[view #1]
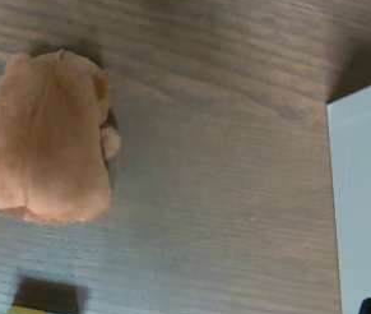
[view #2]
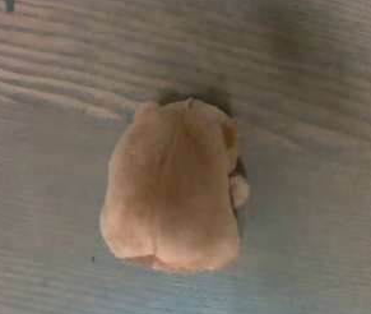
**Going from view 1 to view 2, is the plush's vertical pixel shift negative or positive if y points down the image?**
Positive.

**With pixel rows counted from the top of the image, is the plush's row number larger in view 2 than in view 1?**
Yes.

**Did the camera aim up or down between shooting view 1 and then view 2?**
Up.

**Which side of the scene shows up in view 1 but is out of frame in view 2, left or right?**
Right.

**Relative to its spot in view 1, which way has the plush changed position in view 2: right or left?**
Right.

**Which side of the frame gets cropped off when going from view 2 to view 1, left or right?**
Left.

